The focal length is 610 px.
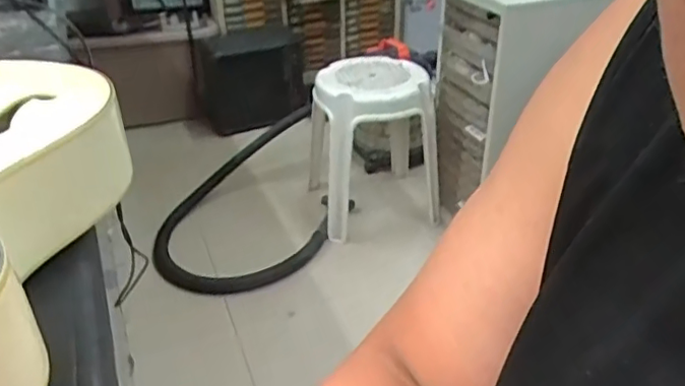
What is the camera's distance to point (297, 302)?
1.54 metres

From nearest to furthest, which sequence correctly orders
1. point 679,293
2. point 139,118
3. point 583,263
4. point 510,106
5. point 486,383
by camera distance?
point 679,293 < point 583,263 < point 486,383 < point 510,106 < point 139,118

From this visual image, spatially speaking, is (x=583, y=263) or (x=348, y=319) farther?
(x=348, y=319)

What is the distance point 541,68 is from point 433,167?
1.344ft

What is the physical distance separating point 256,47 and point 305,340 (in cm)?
142.8

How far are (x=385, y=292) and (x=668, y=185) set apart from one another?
1.45 m

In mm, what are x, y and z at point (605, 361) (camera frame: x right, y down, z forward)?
(101, 64, 232)

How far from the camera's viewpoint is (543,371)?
0.26m

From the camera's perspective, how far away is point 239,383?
1.38 meters

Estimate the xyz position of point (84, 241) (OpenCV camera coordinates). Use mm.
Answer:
(-216, 40, 510)

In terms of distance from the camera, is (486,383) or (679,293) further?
(486,383)

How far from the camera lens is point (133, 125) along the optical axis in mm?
2344

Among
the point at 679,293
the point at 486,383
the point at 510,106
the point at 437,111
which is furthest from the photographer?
the point at 437,111

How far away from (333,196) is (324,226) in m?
0.09

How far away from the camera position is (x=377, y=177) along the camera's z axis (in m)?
2.03

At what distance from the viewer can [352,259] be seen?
1681 millimetres

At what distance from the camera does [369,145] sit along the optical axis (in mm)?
2001

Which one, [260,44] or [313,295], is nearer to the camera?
[313,295]

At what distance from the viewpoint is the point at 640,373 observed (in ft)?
0.72

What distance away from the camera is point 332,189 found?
5.549 ft

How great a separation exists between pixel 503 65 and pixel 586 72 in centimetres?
120.0

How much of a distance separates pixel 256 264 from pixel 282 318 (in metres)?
0.42

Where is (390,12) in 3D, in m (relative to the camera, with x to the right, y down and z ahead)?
(0.224, -0.836, 2.815)
